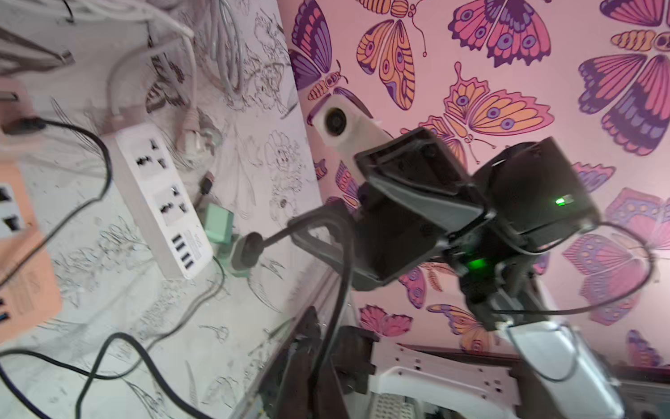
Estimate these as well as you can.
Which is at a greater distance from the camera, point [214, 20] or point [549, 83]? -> point [549, 83]
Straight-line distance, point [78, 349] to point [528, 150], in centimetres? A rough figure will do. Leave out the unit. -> 40
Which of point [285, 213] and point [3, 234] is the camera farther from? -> point [285, 213]
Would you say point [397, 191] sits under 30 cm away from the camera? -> yes
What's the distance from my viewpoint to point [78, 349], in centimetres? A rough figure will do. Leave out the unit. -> 24
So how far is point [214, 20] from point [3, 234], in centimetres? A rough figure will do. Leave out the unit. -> 32
